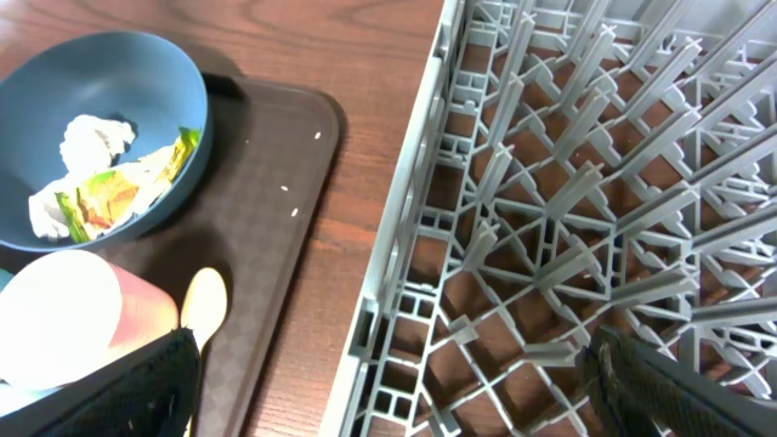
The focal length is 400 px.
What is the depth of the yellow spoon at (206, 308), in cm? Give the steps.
True span ~ 3.4 cm
Edges: (183, 301), (224, 315)
Span in the image = sqrt((224 - 183)**2 + (315 - 301)**2) = 43 px
Distance = focal length * true span / span in the image = 400 * 3.4 / 43 = 31.6 cm
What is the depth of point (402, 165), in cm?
22.7
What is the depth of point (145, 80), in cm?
36.7
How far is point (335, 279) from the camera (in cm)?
30.9
